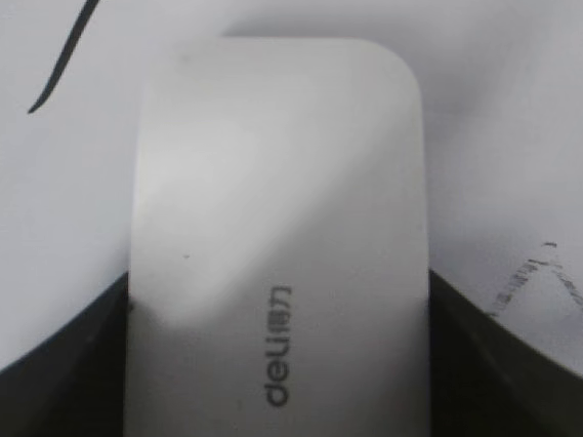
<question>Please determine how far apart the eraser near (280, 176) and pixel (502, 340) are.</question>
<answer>approximately 0.052 metres</answer>
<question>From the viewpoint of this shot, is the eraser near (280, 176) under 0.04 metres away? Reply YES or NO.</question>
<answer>NO</answer>
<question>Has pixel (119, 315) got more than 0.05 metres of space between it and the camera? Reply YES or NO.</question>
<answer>YES</answer>
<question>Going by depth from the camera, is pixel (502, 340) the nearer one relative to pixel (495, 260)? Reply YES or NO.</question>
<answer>YES</answer>
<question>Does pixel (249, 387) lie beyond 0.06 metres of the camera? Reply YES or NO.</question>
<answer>YES</answer>
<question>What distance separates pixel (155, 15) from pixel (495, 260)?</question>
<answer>approximately 0.123 metres</answer>
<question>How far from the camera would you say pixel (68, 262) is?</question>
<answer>approximately 0.144 metres</answer>
